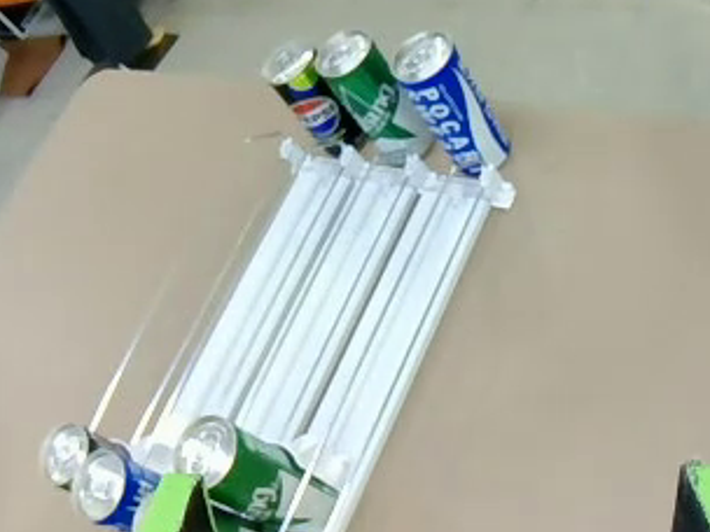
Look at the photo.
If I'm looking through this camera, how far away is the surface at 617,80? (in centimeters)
Estimated at 182.8 cm.
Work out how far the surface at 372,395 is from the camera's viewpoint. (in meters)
I'd estimate 0.705 m.
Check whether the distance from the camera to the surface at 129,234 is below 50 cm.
No.
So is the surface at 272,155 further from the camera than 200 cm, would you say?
No.
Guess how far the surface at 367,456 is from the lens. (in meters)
About 0.684 m.
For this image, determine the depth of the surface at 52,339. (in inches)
Depth: 38.2 in.
